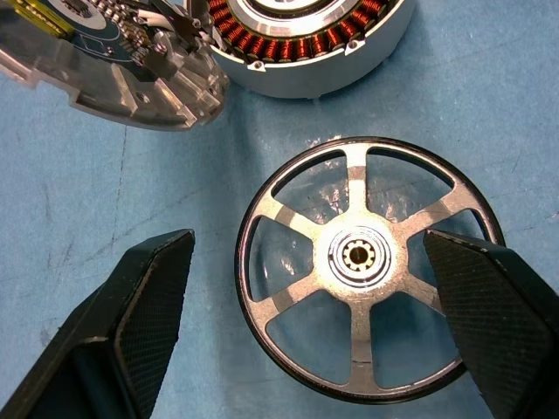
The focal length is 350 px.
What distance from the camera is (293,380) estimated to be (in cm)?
12.9

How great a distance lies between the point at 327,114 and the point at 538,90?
0.257 feet

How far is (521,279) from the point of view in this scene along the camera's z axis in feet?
0.221

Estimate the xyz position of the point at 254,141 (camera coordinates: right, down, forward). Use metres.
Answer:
(-0.011, -0.031, 0.152)

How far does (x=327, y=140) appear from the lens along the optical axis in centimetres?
14.3

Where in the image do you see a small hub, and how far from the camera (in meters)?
[360,255], 0.110 meters

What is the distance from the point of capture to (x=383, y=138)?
4.57 inches

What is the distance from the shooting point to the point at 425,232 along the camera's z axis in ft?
0.340

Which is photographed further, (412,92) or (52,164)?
(52,164)

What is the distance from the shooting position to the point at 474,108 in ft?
0.426

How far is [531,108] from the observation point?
0.125 metres

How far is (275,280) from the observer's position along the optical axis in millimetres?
138

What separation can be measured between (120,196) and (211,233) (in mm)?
52

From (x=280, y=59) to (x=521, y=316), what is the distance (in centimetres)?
10.6

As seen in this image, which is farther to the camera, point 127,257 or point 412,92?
point 412,92

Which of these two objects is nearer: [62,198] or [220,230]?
[220,230]

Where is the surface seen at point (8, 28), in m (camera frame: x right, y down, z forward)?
(-0.055, -0.038, 0.069)

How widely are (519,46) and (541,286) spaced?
10.9cm
